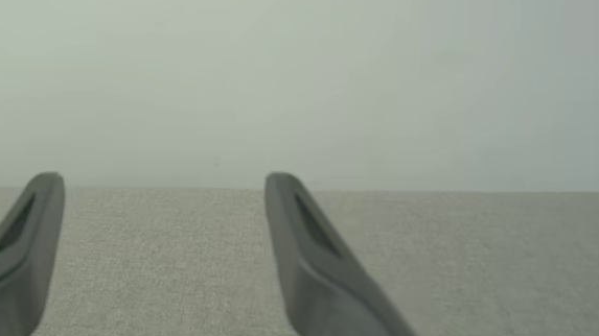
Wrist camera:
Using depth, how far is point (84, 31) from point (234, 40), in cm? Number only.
19.2
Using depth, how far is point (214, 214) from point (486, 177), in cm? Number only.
38.6
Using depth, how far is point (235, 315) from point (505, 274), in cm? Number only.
17.7
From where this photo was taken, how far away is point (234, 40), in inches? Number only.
24.1
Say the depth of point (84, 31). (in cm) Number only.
60.1
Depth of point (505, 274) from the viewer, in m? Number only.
0.372
